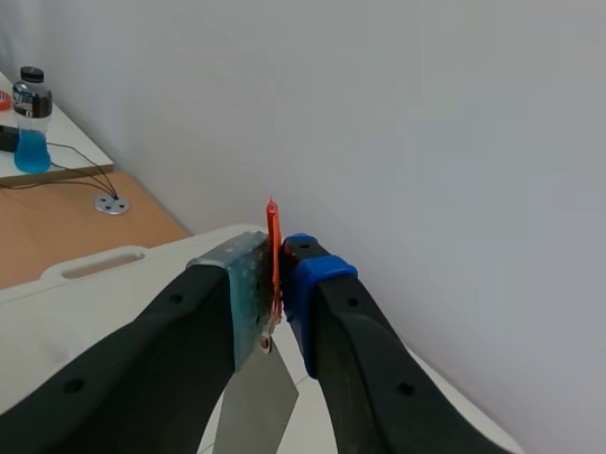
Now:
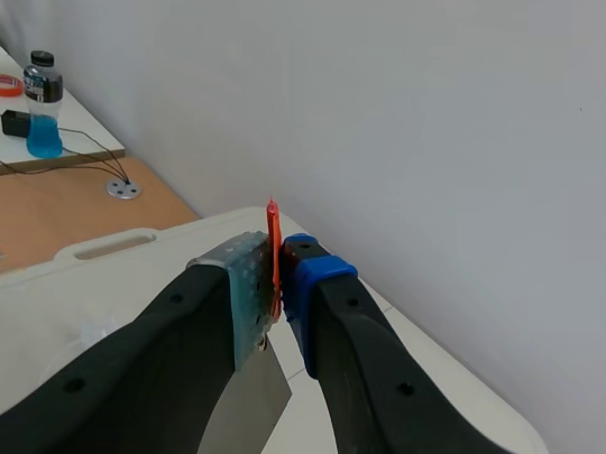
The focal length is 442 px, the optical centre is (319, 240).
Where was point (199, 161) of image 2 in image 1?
[188, 178]
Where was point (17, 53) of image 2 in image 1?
[6, 66]
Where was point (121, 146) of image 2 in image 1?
[110, 161]
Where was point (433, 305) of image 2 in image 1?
[420, 323]
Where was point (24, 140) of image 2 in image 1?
[11, 155]
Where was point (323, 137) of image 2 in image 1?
[312, 156]
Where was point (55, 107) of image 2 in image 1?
[44, 122]
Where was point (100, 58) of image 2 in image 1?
[90, 74]
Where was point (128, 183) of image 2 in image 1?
[116, 198]
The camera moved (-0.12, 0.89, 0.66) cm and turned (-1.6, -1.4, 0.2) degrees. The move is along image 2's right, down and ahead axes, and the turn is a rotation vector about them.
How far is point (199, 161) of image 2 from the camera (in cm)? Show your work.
Same point in image 1: (188, 178)
Lens distortion: small
Without the rotation = (188, 178) rotated by (1.6, 1.4, -0.2) degrees = (199, 166)
Shift in y = 166 - 161 = 5 px, too small to triangulate
Depth: about 95.6 cm
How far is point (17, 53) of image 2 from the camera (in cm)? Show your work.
Same point in image 1: (6, 66)
Lens distortion: too large to triangulate
Depth: about 135.8 cm
